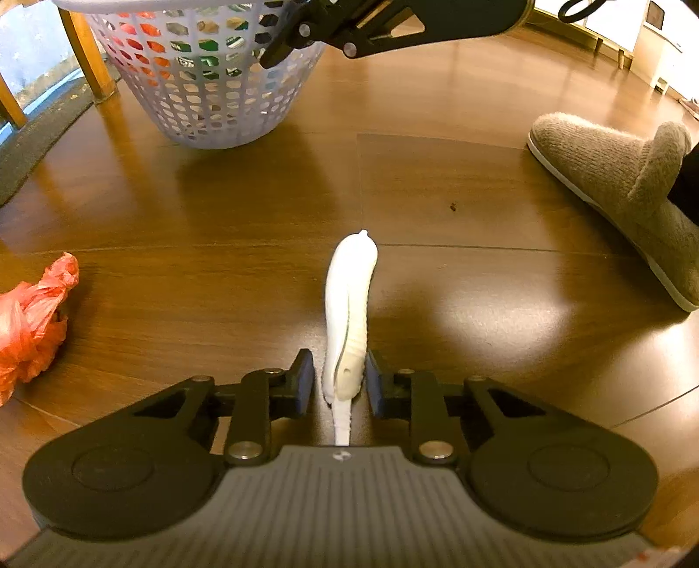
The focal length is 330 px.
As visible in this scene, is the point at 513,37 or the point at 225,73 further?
the point at 513,37

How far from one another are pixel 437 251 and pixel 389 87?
0.902 ft

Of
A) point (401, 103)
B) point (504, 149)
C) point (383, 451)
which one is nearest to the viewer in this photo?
point (383, 451)

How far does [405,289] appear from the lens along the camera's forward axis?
7.71 inches

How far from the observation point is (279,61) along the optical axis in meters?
0.153

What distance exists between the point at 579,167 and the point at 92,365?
1.396ft

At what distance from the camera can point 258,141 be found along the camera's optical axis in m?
0.286

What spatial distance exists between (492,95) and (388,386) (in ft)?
1.482

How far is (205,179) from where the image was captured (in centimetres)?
25.4

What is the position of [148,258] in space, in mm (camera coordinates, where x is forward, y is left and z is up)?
(206, 145, 14)

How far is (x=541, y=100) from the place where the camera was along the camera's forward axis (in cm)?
39.9

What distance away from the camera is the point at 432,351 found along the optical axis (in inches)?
6.85

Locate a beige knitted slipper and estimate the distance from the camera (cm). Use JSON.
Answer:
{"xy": [612, 184], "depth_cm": 20.4}

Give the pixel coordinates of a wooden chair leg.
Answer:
(84, 52)

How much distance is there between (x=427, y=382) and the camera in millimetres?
93

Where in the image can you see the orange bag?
(29, 318)

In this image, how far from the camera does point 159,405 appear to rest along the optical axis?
7.5cm

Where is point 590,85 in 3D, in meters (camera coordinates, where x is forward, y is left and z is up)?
(0.540, -0.630, 0.494)

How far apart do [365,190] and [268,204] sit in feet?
0.245

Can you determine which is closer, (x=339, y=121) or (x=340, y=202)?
(x=340, y=202)
